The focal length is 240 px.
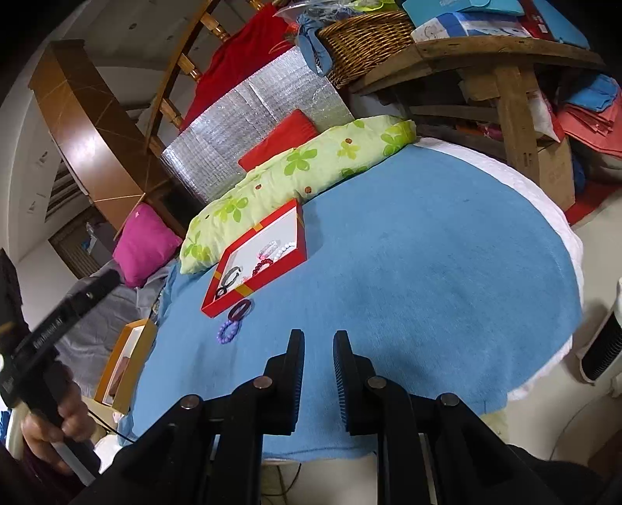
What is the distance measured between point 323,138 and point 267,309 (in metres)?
0.497

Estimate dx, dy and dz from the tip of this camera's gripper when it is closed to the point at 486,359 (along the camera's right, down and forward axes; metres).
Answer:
(0.155, 0.041, 0.037)

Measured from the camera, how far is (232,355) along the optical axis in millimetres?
362

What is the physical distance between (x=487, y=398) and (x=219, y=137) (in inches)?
54.26

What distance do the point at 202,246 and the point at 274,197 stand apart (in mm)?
293

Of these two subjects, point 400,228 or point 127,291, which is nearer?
point 400,228

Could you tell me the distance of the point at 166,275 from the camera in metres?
0.952

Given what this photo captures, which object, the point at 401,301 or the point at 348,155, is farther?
the point at 348,155

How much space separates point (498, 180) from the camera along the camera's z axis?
0.920 feet

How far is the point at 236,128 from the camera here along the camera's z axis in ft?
3.340

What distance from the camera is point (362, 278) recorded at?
311 millimetres

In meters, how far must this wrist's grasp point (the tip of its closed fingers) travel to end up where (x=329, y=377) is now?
0.144

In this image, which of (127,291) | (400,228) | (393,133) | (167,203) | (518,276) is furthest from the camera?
(167,203)

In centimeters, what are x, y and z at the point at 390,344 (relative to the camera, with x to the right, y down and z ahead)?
(7.8, 7.2, 23.1)

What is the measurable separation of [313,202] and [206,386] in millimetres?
501

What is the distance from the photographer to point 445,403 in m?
0.064

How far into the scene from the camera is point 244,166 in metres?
1.121

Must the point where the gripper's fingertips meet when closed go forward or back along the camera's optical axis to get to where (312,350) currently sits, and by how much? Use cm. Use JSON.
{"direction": "forward", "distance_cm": 15.2}

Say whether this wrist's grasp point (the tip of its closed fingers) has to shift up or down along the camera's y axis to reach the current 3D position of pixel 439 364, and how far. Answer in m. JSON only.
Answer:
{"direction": "down", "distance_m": 0.047}

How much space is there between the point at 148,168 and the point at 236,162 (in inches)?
22.28

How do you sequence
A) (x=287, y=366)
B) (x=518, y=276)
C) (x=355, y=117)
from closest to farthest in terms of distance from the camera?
(x=287, y=366)
(x=518, y=276)
(x=355, y=117)

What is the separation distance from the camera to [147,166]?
1.049 m

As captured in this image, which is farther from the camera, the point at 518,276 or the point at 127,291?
the point at 127,291

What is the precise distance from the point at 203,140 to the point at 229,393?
1.241m

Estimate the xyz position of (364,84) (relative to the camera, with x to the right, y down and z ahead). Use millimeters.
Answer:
(180, -694, 655)

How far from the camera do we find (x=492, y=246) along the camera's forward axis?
226 millimetres

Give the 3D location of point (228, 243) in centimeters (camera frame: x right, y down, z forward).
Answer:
(-26.3, -9.4, 69.0)
